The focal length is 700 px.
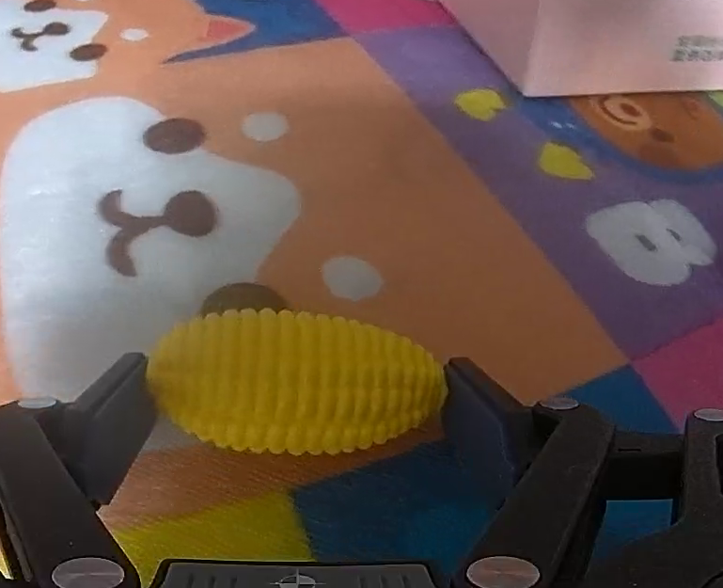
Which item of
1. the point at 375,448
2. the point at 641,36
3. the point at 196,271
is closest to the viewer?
the point at 375,448

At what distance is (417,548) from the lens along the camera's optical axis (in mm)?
143

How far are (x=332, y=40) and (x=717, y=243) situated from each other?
179mm

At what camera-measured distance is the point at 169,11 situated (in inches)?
11.82

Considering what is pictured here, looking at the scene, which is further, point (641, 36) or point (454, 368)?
point (641, 36)

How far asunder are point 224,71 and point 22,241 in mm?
115

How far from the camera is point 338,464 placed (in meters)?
0.155

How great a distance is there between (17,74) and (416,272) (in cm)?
18.4

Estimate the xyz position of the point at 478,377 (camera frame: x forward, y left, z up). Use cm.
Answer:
(13.0, -2.2, -1.6)

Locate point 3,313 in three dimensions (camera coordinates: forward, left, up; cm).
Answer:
(17.3, 9.6, -0.7)

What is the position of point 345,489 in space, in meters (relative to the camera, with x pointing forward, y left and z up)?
(0.151, 0.003, -0.043)

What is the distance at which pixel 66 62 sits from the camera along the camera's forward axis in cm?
26.4

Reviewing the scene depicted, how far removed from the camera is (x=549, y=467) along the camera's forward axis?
0.087 metres

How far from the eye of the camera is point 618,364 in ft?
0.596

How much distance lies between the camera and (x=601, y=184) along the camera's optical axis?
23.4 cm

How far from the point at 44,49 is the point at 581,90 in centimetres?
23.1

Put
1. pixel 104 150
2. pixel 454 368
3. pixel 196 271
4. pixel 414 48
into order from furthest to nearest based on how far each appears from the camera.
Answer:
pixel 414 48 → pixel 104 150 → pixel 196 271 → pixel 454 368

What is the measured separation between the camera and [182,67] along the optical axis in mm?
267

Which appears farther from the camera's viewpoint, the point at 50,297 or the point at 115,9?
the point at 115,9

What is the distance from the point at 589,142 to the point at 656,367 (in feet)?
0.351

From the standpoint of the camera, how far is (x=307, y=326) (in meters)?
0.138

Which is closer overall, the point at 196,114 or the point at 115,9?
the point at 196,114

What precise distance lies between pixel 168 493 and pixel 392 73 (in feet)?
0.633
